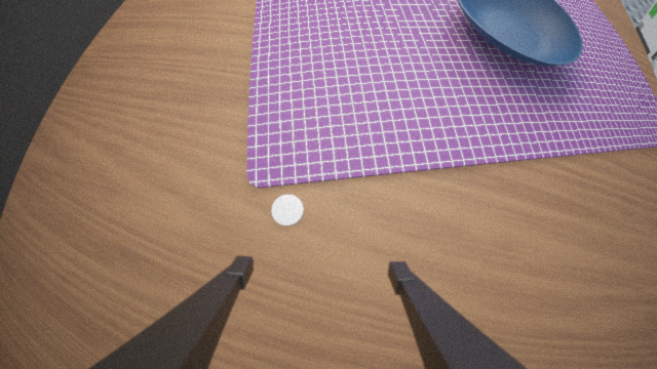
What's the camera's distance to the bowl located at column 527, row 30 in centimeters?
Looks like 28.7 cm.
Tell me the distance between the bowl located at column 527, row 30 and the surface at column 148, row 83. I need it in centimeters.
It comes to 44.1 cm.
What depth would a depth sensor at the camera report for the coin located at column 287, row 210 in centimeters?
Maybe 23.3 cm.
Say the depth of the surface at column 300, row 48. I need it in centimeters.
Roughly 28.9 cm.
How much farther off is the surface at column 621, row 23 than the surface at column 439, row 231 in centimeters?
I'd say 9.1 cm.
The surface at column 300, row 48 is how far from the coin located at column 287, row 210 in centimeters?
It's about 16.4 cm.
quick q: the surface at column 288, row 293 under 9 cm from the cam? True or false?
false
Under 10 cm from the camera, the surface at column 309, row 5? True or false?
false
